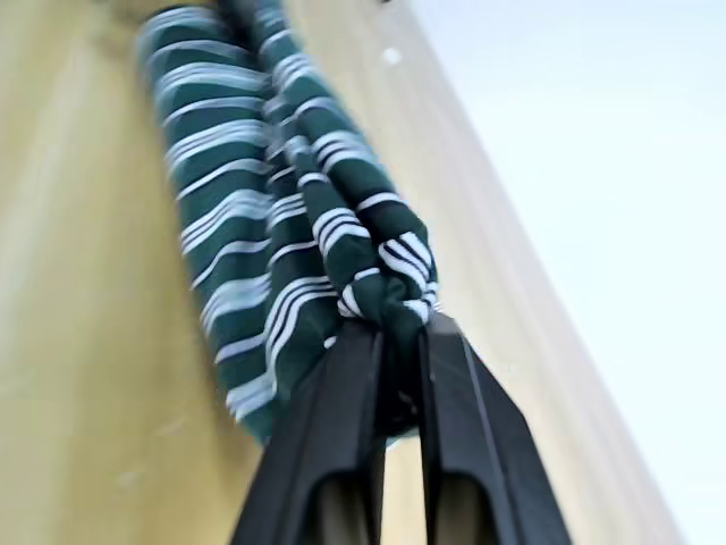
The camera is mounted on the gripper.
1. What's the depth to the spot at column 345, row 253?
Estimated at 0.094 m.
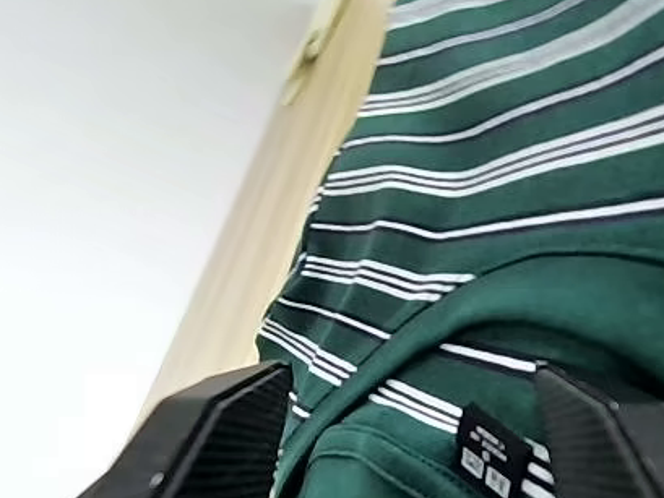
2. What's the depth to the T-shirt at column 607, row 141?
Estimated at 0.122 m.
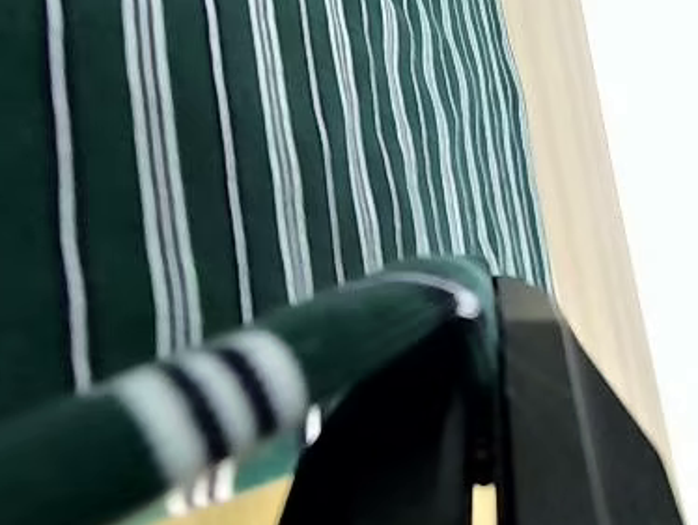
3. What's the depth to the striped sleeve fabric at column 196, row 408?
Estimated at 0.094 m.
